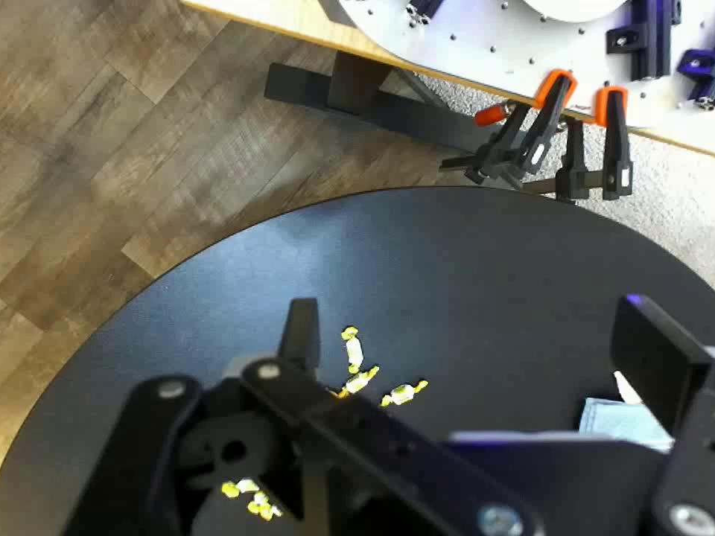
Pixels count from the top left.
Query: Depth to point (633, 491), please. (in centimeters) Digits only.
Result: 8.4
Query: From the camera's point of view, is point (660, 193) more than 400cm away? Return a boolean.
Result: False
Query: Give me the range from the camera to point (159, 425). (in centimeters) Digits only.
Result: 9.7
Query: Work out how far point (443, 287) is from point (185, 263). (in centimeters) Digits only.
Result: 28.2
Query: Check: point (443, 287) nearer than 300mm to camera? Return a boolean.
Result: False
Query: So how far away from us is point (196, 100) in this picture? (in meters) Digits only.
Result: 1.379
